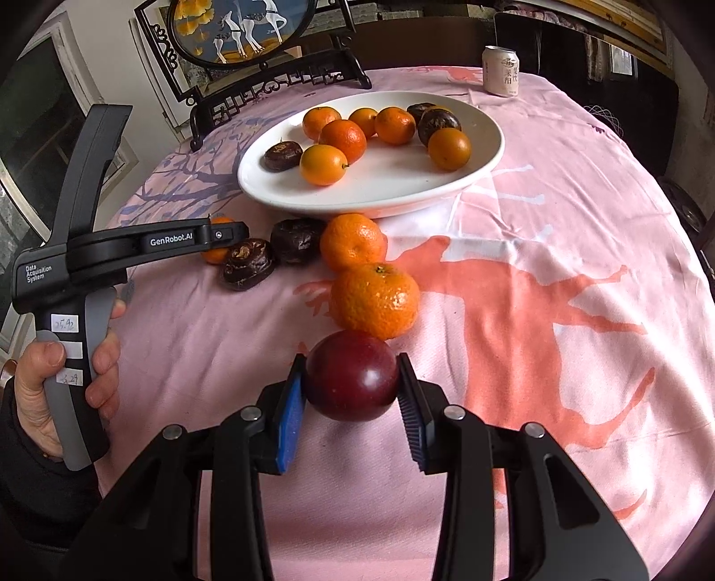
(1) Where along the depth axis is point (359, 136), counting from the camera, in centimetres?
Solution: About 21.5cm
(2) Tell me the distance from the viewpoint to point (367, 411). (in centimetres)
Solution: About 9.9cm
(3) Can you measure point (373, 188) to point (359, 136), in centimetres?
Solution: About 5.3cm
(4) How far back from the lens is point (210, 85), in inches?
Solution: About 41.2in
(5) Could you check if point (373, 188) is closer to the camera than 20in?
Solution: Yes
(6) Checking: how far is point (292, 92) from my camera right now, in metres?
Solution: About 0.507m
